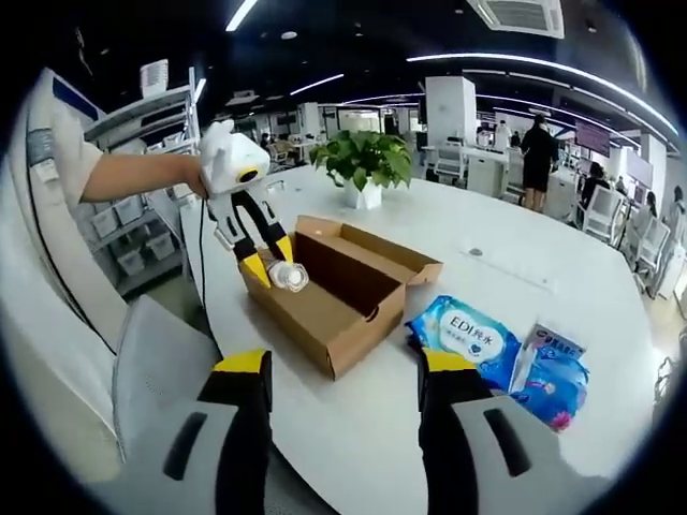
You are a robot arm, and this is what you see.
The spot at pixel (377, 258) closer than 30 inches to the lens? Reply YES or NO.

YES

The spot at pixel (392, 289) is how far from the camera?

Depth: 34.2 centimetres.

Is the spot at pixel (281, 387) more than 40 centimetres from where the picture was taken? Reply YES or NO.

NO

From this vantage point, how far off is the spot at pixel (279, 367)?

About 30.7 centimetres.

